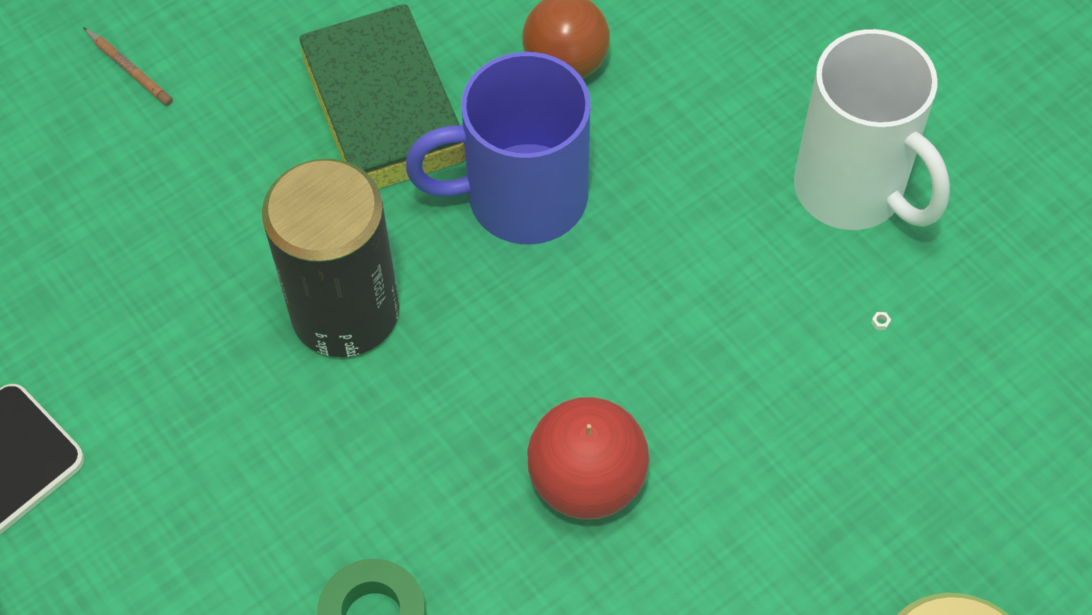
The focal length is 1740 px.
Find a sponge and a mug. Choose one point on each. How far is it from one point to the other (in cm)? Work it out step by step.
Sponge: pixel (380, 93), depth ≈ 110.1 cm
Mug: pixel (518, 122), depth ≈ 108.8 cm
Gap in the image plane ≈ 9.0 cm
Depth gap = 110.1 - 108.8 = 1.3 cm
Total distance = sqrt(gap in the image plane^2 + depth gap^2) = sqrt(9.0^2 + 1.3^2) = 9.1 cm
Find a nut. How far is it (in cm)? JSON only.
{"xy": [883, 317], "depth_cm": 104.9}
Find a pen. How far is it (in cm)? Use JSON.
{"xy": [130, 68], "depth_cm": 113.8}
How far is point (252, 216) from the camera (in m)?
1.090
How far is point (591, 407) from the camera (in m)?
0.959
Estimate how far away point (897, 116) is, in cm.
106.9
